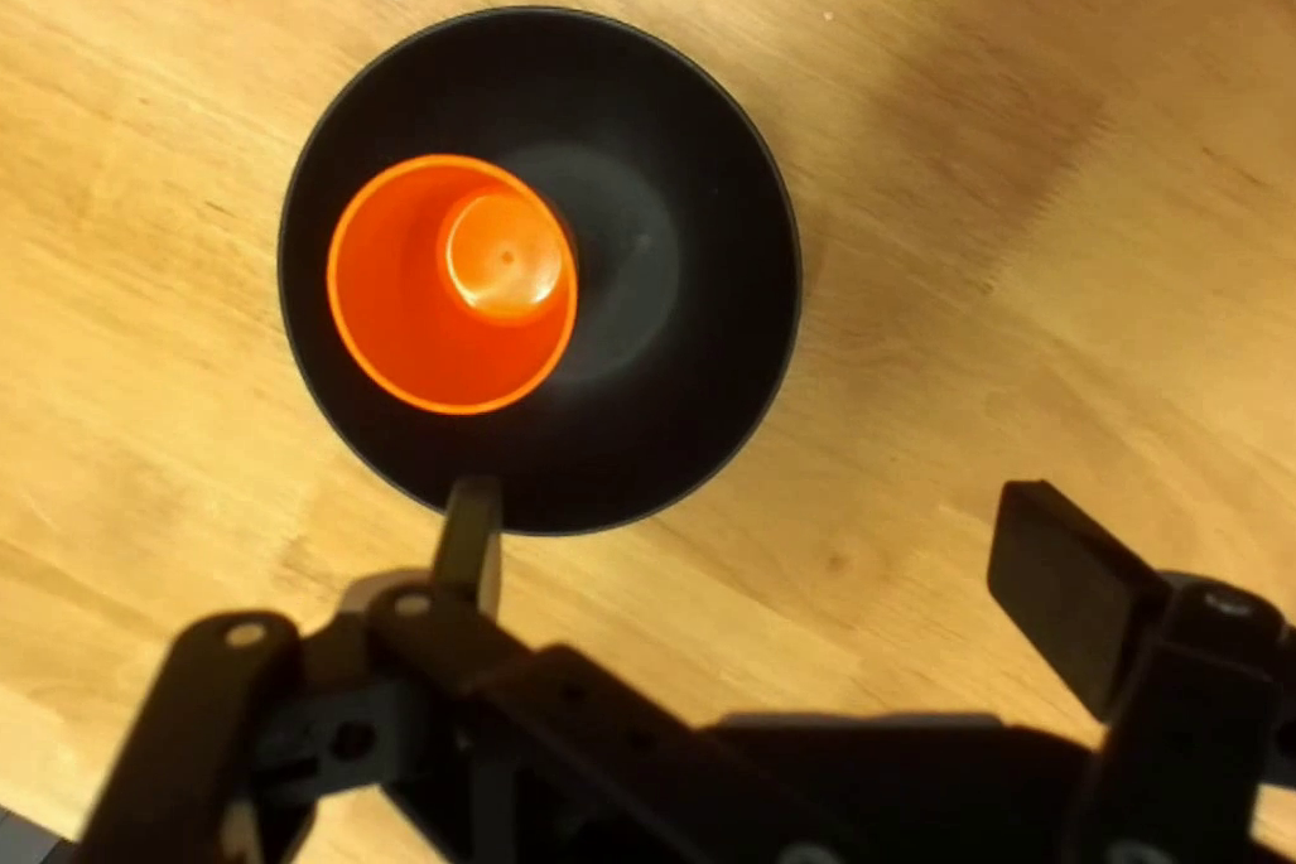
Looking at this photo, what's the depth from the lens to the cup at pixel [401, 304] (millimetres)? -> 331 millimetres
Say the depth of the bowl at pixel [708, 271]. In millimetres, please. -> 341 millimetres
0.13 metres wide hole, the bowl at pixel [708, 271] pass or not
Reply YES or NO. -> NO
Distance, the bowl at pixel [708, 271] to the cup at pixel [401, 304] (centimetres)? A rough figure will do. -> 11 centimetres
